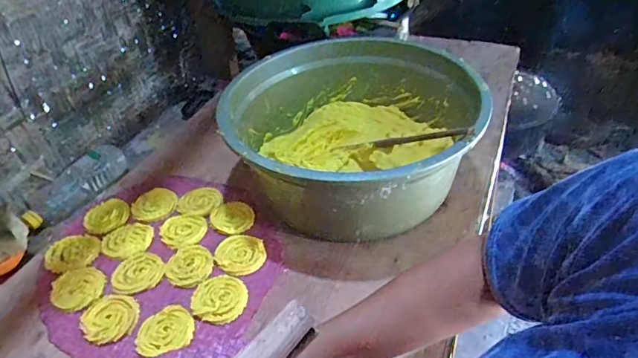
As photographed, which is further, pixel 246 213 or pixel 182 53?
pixel 182 53

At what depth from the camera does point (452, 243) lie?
0.728m

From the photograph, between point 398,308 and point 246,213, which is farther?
point 246,213

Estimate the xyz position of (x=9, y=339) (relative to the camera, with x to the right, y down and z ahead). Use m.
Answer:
(-0.425, 0.221, 0.640)

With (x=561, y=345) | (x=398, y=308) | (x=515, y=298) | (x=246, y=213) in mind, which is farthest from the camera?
(x=246, y=213)

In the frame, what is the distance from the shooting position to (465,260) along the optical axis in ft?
1.649

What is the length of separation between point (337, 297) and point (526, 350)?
0.367m

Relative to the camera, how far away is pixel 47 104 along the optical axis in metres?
0.943

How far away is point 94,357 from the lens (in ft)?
2.000

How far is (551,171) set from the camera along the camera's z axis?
2.138m

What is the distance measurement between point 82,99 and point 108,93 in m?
0.071

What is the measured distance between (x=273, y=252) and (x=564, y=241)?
49.2 centimetres

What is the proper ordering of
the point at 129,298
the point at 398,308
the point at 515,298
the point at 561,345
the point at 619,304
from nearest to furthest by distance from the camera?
the point at 619,304 < the point at 561,345 < the point at 515,298 < the point at 398,308 < the point at 129,298

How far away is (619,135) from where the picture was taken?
7.114 feet

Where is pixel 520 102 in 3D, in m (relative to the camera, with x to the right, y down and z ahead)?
(0.831, -0.314, 1.920)

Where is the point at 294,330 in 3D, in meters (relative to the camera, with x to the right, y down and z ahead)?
(-0.019, 0.117, 0.360)

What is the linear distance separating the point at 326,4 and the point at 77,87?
582mm

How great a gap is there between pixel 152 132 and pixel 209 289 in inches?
24.76

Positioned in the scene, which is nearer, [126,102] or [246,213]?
[246,213]

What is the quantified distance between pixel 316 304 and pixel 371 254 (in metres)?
0.119

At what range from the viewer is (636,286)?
25.9 centimetres

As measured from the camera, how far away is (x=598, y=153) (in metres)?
2.202

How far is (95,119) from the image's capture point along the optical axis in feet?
3.487
